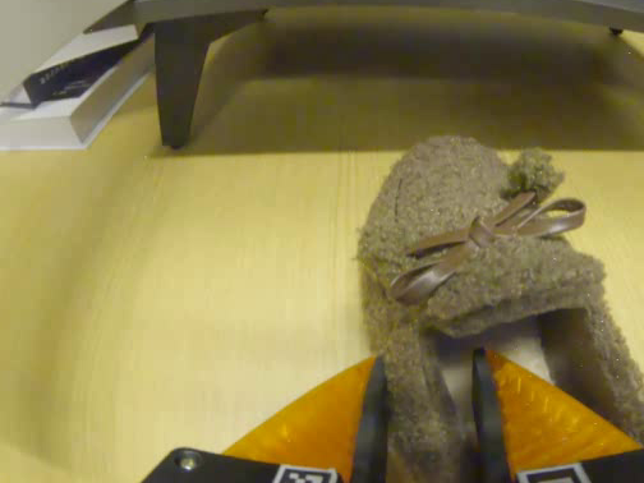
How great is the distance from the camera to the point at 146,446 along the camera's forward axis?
0.476 feet

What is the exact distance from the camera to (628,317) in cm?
15.1

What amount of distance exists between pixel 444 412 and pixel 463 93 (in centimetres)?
24.9

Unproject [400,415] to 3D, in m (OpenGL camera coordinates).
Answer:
(0.022, -0.065, -0.121)

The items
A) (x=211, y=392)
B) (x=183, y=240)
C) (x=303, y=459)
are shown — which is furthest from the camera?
(x=183, y=240)

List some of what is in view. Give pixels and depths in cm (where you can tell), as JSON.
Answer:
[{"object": "brown fuzzy shoe", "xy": [470, 253]}, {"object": "wooden floor", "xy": [113, 291], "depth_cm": 19.1}]

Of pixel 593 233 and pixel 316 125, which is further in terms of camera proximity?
pixel 316 125

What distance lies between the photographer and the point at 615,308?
0.511 feet

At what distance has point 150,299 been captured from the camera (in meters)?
0.187

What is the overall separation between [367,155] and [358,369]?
5.73 inches

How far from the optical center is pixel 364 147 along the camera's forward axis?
23.6cm

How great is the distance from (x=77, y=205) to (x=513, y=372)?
0.260 meters

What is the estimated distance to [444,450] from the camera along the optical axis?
0.357 ft

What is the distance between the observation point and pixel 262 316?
0.579 ft

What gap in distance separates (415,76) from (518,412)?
10.93 inches

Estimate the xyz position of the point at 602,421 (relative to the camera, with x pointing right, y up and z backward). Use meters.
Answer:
(0.070, -0.060, -0.082)

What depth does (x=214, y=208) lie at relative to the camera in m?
0.218

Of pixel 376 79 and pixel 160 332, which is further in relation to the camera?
pixel 376 79
